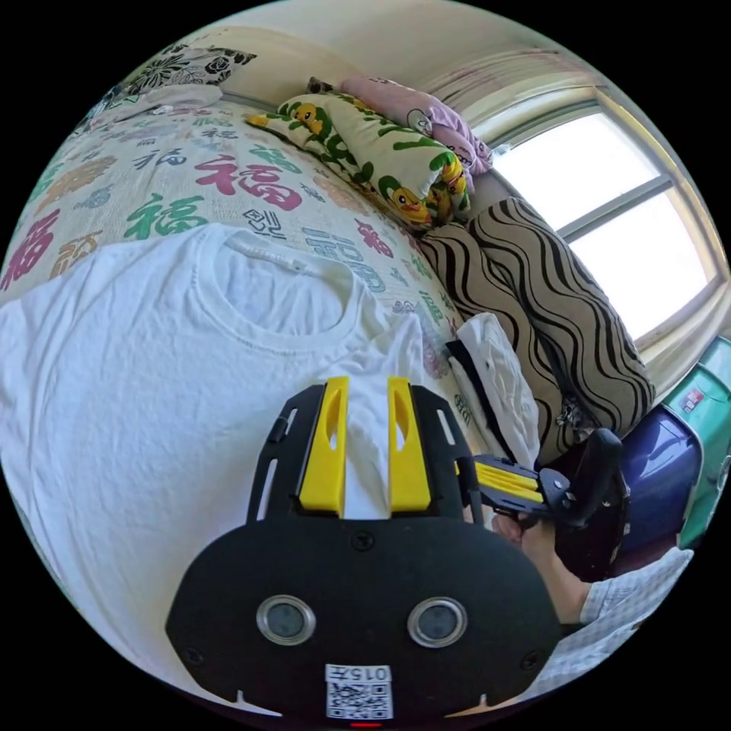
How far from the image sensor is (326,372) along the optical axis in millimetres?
202

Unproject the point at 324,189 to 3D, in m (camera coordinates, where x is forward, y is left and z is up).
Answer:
(0.404, 0.109, 0.452)

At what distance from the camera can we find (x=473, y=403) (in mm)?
404

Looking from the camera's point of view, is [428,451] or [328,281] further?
[328,281]

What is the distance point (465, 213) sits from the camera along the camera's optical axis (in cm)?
73.2

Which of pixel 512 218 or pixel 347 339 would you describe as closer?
pixel 347 339

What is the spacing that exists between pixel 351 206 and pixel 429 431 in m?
0.591

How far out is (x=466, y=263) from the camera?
64.9cm

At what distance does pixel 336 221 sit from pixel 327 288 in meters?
0.215

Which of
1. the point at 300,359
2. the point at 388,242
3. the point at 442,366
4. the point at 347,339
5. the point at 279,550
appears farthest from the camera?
the point at 388,242

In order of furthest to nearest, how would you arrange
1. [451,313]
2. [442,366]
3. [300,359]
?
1. [451,313]
2. [442,366]
3. [300,359]

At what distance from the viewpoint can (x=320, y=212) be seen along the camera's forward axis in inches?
12.92

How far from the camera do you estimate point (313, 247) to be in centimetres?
27.0

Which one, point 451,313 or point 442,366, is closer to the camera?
point 442,366

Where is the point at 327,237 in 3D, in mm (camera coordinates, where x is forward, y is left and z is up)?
(306, 69, 222)

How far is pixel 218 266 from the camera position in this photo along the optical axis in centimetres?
15.8

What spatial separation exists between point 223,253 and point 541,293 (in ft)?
2.730

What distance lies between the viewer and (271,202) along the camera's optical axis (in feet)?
0.804

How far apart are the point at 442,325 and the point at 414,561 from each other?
1.706ft

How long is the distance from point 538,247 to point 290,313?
0.828 metres

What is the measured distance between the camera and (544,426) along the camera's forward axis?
575 millimetres

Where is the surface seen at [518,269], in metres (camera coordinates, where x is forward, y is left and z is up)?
(0.577, -0.516, 0.353)

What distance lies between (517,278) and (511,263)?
0.059m
